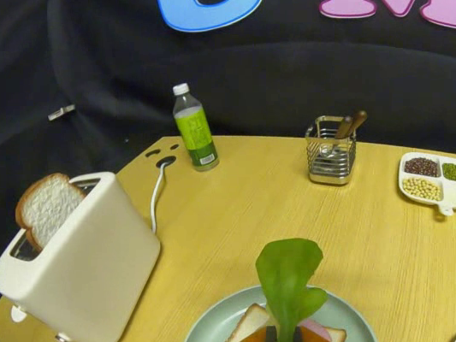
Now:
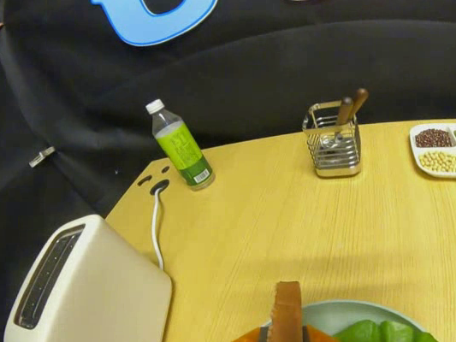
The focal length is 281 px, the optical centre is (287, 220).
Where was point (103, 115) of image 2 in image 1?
[128, 86]
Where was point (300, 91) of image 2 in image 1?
[312, 101]
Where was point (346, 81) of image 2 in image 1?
[356, 100]
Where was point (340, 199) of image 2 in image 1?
[323, 204]
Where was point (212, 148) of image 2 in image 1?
[222, 136]
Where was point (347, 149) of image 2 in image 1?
[341, 161]
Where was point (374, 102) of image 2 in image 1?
[374, 123]
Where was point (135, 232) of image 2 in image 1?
[137, 197]
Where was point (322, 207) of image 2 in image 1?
[305, 207]
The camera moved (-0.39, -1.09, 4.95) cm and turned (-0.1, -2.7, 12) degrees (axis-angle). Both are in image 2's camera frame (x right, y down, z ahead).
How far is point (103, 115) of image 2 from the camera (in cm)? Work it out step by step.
Same point in image 1: (128, 86)
Lens distortion: too large to triangulate
Depth by eye ≈ 64.0 cm
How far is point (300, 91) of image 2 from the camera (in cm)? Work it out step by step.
Same point in image 1: (312, 101)
Lens distortion: too large to triangulate
Depth by eye ≈ 54.2 cm
